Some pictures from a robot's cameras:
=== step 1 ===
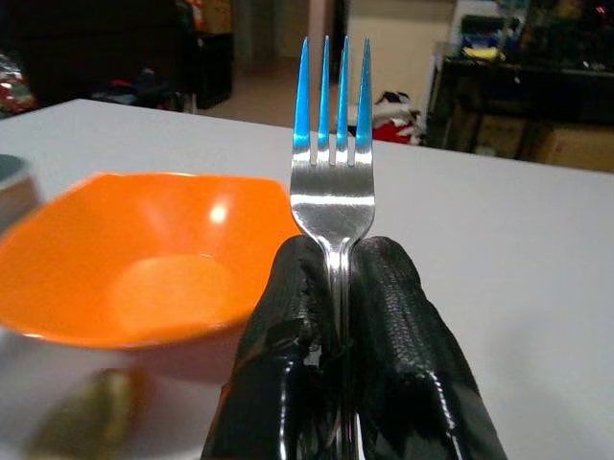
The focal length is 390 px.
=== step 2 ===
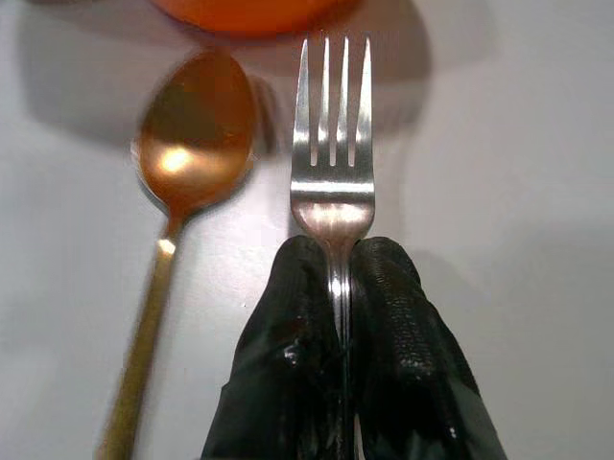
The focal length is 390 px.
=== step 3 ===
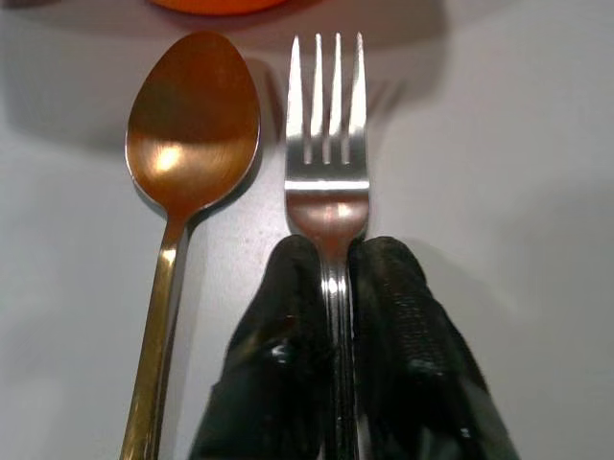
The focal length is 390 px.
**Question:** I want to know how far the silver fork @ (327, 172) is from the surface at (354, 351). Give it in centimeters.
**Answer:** 4.8 cm.

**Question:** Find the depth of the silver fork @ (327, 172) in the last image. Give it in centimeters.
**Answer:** 10.7 cm.

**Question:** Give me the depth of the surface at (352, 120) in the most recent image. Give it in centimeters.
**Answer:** 11.1 cm.

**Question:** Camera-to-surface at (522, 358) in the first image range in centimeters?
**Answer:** 26.7 cm.

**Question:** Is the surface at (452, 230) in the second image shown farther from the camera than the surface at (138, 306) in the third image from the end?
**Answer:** No.

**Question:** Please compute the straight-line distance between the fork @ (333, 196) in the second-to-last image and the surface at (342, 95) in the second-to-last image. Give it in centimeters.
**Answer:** 3.2 cm.

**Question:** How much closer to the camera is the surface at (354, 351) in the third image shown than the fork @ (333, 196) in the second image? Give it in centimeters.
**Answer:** 2.2 cm.

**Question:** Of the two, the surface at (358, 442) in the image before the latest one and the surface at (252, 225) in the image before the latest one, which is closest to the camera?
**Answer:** The surface at (358, 442) in the image before the latest one.

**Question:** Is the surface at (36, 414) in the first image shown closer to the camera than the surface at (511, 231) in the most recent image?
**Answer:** No.

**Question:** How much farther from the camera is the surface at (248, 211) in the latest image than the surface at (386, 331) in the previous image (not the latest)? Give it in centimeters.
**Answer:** 4.8 cm.

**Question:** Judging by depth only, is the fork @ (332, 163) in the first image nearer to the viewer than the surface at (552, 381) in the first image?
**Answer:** Yes.

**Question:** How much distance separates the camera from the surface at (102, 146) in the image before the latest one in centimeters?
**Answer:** 12.9 cm.

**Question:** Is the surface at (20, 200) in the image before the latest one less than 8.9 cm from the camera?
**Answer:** No.

